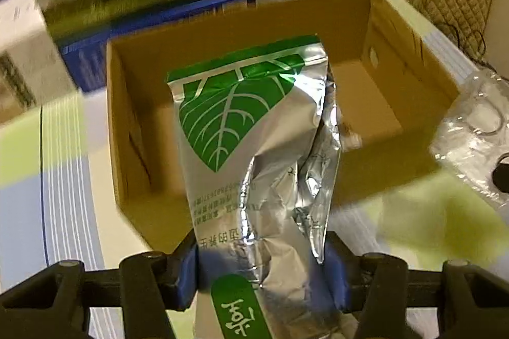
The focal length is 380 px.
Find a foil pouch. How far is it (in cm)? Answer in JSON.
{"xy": [257, 114], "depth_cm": 13.3}
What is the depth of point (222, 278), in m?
0.121
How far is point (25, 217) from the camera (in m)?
0.402
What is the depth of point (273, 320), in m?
0.115
